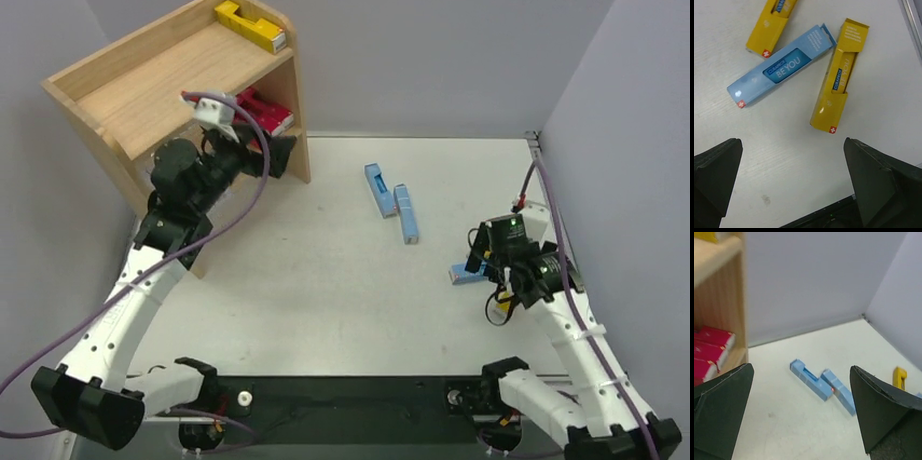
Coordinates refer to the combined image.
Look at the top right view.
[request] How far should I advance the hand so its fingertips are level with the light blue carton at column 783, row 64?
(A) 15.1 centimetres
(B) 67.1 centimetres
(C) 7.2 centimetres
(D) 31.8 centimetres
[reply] A
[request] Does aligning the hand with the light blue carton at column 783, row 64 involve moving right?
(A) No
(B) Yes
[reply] A
